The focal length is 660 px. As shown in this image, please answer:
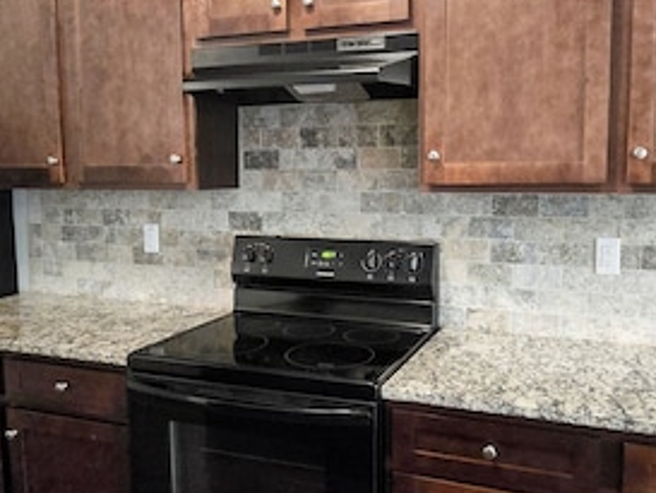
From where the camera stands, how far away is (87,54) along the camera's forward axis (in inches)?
89.4

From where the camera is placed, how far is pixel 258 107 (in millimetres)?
2405

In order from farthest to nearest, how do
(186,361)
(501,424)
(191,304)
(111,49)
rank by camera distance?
(191,304), (111,49), (186,361), (501,424)

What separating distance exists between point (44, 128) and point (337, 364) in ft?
4.59

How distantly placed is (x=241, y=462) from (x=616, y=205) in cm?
132

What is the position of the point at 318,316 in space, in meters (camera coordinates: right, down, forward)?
(-0.03, 0.24, 2.32)

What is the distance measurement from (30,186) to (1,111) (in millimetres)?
293

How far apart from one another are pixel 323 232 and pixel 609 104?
107 cm

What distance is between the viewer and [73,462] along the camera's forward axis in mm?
2138

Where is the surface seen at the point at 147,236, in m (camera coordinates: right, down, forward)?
(-0.72, -0.04, 2.68)

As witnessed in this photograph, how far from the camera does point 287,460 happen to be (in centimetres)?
178

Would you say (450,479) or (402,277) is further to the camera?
(402,277)

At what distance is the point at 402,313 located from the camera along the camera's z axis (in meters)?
2.20

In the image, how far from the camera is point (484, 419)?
5.19ft

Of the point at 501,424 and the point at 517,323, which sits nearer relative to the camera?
the point at 501,424

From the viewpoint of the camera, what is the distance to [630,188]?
1654 mm

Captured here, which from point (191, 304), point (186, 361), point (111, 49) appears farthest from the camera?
point (191, 304)

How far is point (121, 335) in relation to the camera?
7.30 ft

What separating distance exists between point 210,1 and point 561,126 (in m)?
1.12

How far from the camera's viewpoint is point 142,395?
192 cm

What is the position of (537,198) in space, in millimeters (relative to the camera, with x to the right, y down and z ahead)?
(655, -152, 2043)

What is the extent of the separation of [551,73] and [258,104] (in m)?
1.09

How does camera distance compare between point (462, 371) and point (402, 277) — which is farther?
point (402, 277)
